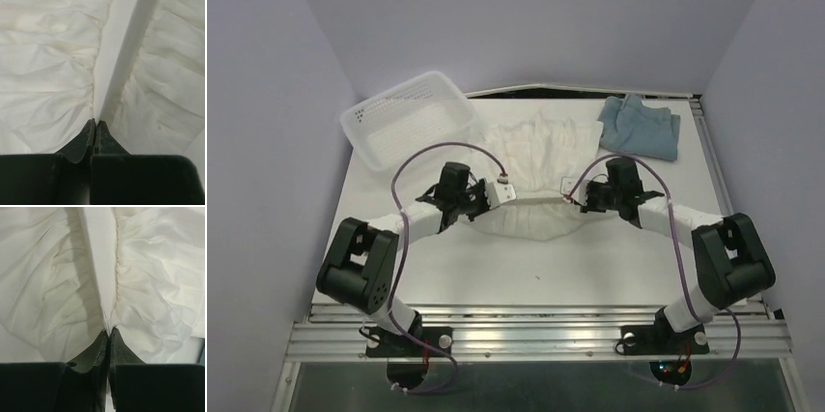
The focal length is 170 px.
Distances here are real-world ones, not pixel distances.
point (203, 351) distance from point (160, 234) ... 0.222 m
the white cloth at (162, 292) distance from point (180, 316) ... 0.043 m
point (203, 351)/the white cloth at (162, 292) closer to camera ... the white cloth at (162, 292)
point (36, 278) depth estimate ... 0.161 m
